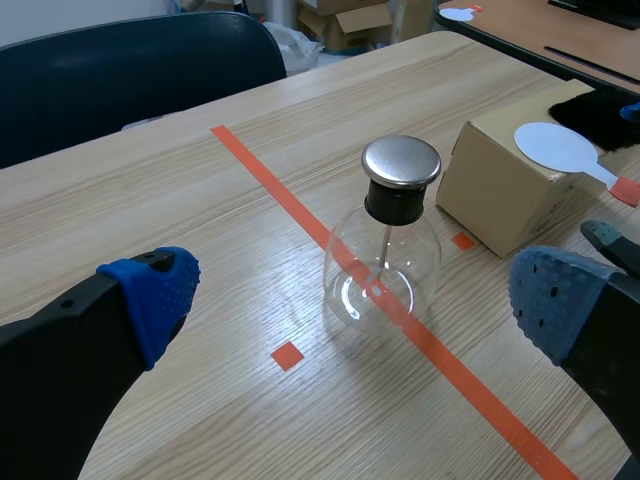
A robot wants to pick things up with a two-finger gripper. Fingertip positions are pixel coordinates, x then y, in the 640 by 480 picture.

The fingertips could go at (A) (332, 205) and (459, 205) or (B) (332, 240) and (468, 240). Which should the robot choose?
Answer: A

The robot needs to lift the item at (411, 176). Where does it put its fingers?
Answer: [[342, 188], [444, 201]]

